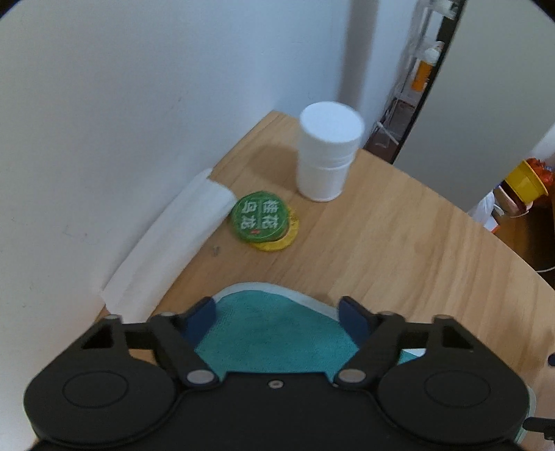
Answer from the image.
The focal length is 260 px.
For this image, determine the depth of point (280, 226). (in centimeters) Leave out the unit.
15.9

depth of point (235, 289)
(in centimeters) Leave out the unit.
15.5

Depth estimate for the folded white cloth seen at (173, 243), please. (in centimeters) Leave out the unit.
14.9

